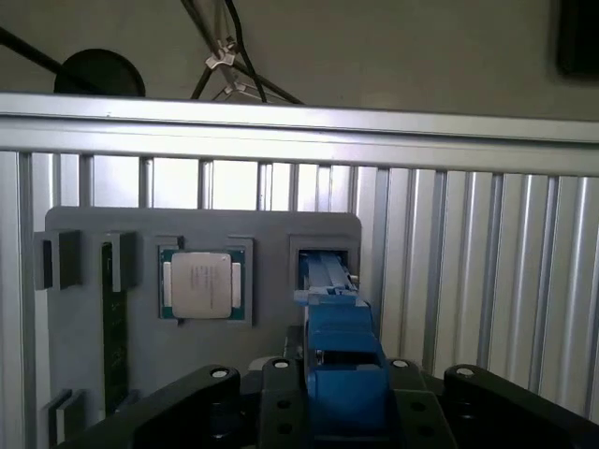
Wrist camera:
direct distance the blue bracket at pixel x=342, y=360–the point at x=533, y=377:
23.0 centimeters
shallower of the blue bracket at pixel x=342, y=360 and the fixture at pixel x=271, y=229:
the blue bracket
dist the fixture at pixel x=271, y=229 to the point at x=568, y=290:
21.8 centimeters
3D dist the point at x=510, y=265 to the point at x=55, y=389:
32.4 centimeters
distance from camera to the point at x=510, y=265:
26.2 centimeters
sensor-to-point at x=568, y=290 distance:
26.5 centimeters
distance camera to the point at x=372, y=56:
106.0 centimeters
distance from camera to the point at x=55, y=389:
24.5 centimeters
